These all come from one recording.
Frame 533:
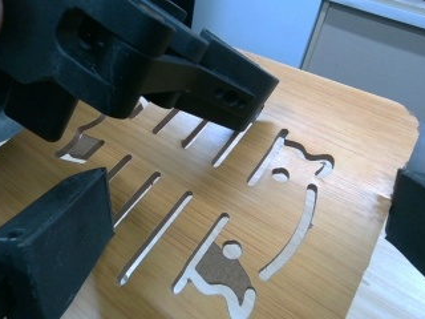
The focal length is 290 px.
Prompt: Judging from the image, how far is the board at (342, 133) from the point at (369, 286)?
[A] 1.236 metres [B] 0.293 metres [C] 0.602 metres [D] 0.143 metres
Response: [B] 0.293 metres

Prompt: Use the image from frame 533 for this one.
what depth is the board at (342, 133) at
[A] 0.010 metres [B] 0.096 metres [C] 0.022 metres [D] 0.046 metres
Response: [B] 0.096 metres

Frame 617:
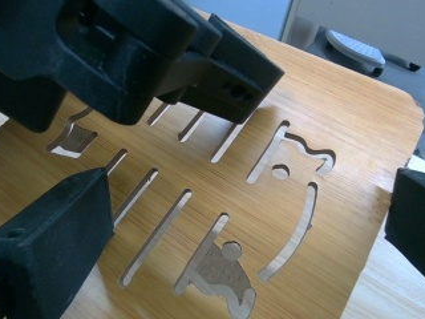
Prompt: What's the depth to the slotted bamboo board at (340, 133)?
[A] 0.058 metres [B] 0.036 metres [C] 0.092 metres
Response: [C] 0.092 metres

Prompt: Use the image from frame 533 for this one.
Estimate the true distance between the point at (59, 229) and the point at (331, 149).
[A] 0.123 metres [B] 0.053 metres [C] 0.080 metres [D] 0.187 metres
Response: [C] 0.080 metres

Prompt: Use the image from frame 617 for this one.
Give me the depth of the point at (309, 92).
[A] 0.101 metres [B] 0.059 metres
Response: [A] 0.101 metres

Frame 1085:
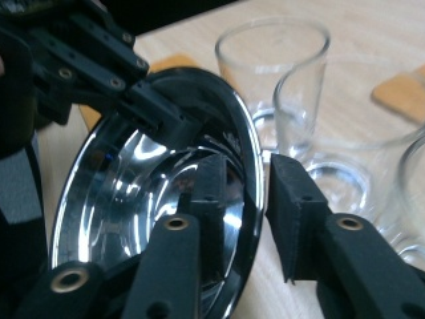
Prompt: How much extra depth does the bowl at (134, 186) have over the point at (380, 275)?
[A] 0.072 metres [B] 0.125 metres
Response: [B] 0.125 metres

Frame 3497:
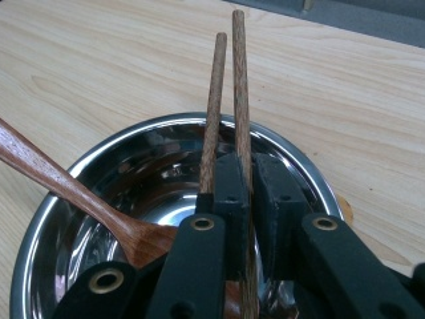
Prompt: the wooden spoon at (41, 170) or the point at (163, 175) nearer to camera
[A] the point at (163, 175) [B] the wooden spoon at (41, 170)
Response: [B] the wooden spoon at (41, 170)

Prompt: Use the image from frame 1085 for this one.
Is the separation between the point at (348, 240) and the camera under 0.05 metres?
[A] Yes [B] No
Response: [B] No

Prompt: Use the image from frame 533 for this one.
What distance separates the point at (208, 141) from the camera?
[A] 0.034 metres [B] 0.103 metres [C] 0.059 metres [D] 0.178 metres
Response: [B] 0.103 metres

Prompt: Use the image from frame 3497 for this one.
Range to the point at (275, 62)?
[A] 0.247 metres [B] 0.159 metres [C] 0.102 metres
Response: [A] 0.247 metres

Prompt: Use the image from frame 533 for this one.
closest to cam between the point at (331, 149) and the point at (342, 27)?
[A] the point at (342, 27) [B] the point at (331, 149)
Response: [B] the point at (331, 149)

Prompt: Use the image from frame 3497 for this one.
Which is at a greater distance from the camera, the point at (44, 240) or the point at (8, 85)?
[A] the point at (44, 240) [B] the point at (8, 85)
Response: [B] the point at (8, 85)

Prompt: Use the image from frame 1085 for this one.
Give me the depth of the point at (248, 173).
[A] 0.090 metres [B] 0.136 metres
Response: [A] 0.090 metres

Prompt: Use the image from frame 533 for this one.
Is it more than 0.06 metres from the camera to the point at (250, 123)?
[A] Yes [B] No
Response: [A] Yes

